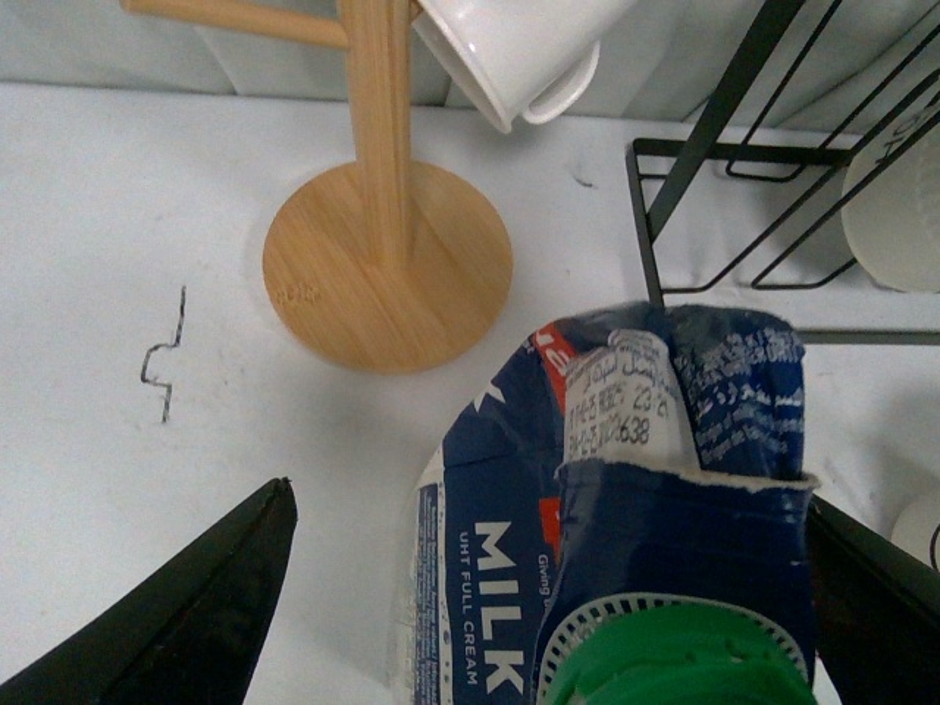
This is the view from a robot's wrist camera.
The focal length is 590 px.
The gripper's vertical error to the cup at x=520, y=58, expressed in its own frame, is 6.0 cm up.
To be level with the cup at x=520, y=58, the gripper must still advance 13.2 cm.
